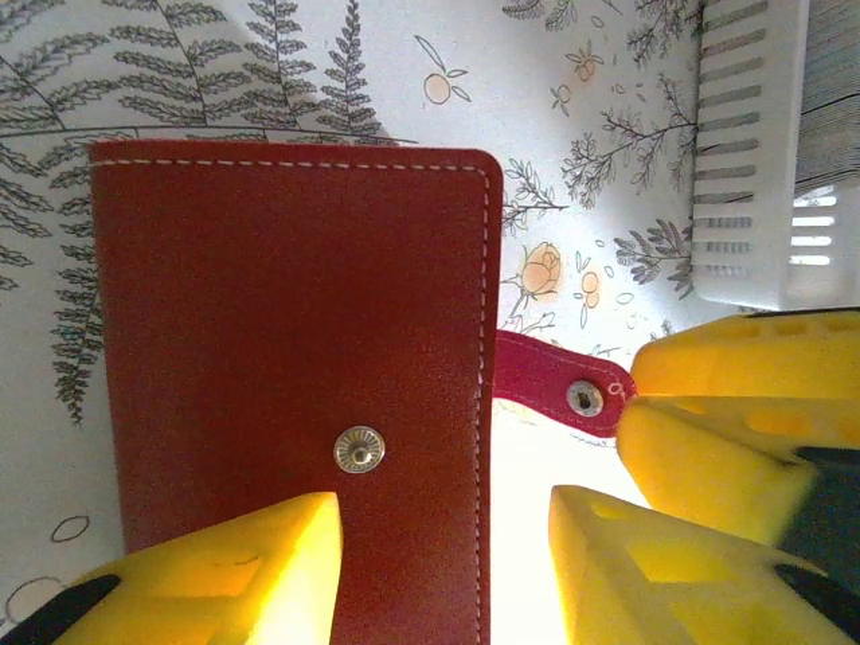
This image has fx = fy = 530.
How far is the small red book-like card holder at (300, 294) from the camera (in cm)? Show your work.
True size ≈ 6.6 cm
Opposite edges: (110, 388), (489, 398)
Size in pixels = √((489 − 110)² + (398 − 388)²) = 379 px
Distance from the camera = focal length × true size / size in pixels = 530 × 6.6 / 379 = 9.2 cm
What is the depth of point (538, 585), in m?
0.19
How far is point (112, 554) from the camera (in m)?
0.10
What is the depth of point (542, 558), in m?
0.19
